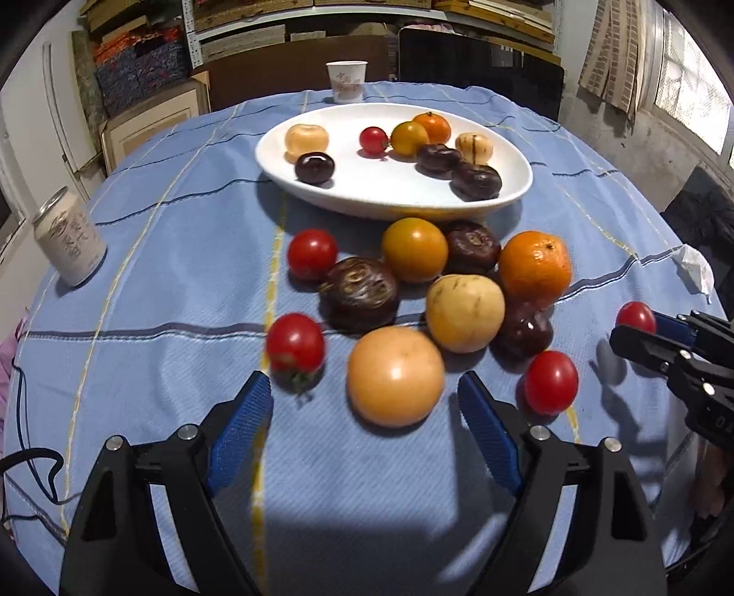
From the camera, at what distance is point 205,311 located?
0.509 ft

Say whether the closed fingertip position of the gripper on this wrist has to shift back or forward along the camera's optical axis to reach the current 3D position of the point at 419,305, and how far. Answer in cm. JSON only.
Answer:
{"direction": "forward", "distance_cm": 2.7}

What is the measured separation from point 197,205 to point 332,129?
0.579 feet

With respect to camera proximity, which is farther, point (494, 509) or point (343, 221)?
point (343, 221)

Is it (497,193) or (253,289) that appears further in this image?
(497,193)

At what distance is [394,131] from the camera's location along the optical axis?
23.6 centimetres

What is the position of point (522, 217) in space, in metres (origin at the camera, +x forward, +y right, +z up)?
(0.210, 0.139, 0.074)

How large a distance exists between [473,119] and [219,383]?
51.1 cm

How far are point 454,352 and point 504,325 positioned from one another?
0.03 meters

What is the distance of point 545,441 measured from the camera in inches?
2.49

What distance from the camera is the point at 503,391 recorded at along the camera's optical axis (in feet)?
0.41

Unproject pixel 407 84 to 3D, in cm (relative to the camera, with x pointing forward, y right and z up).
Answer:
(52.8, 10.9, 52.8)

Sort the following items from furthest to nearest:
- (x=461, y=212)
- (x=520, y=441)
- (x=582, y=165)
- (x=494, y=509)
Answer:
1. (x=582, y=165)
2. (x=461, y=212)
3. (x=494, y=509)
4. (x=520, y=441)

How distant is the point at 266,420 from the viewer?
11.9cm

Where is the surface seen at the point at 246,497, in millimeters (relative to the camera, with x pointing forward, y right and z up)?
(94, -51, -85)

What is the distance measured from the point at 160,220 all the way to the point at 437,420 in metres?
0.29

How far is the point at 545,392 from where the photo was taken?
0.336 feet

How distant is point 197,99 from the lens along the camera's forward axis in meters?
0.84

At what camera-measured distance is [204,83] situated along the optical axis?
80.6 cm

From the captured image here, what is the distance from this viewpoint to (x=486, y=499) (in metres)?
0.09

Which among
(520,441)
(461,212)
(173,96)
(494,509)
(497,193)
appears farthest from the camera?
(173,96)

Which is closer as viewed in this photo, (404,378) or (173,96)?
(404,378)

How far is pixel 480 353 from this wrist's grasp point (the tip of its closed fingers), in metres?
0.06

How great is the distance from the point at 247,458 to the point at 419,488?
0.08 meters

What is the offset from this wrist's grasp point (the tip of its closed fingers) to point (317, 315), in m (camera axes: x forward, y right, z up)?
(0.024, -0.025, 0.027)

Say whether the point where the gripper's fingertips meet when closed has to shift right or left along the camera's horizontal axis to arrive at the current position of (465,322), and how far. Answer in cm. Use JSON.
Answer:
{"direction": "right", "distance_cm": 4.4}

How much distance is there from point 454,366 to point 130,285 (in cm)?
24.1
